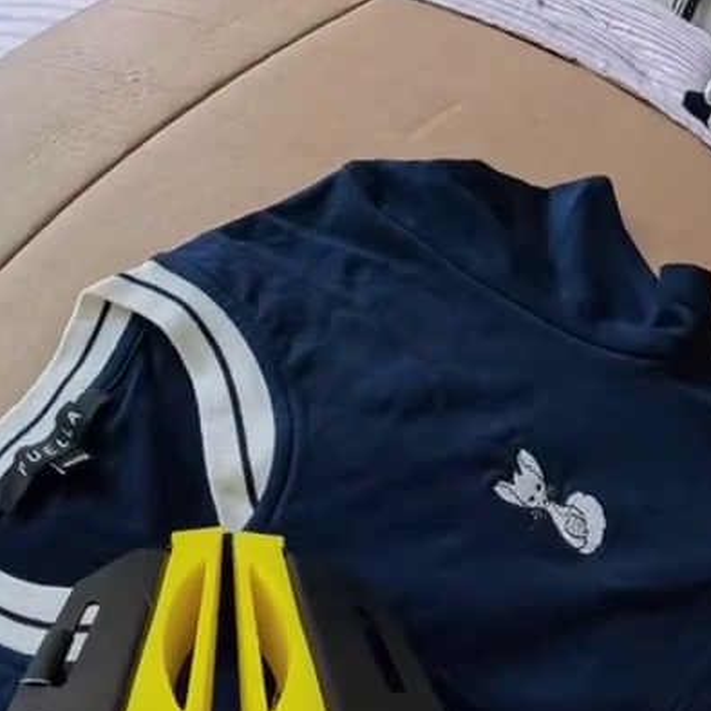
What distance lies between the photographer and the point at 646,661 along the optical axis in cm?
19.5

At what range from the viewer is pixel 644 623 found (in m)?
0.205

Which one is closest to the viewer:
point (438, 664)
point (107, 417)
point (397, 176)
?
point (438, 664)

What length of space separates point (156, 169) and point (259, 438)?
0.219 meters

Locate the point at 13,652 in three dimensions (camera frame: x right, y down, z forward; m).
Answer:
(-0.139, 0.116, 0.150)

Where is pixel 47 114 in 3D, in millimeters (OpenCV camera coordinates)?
(-228, -218, 362)

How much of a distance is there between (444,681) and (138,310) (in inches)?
8.86

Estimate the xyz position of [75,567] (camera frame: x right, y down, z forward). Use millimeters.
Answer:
(-117, 85, 178)

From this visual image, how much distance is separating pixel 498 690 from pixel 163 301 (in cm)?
23.9

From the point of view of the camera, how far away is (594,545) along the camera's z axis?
8.73 inches

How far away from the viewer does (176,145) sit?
1.137 ft

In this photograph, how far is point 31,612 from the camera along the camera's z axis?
6.32 inches

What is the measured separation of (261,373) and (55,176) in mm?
229

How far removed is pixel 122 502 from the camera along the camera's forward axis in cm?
19.7

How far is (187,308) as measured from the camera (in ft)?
0.827

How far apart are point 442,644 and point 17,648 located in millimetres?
180

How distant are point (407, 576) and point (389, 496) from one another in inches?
1.38

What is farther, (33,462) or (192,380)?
(192,380)

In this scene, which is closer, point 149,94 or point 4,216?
point 4,216

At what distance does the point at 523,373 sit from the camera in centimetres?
26.6

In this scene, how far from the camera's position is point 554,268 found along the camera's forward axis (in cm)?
31.4

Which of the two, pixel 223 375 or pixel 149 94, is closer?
pixel 223 375

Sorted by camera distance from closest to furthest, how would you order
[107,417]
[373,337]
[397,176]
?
1. [107,417]
2. [373,337]
3. [397,176]
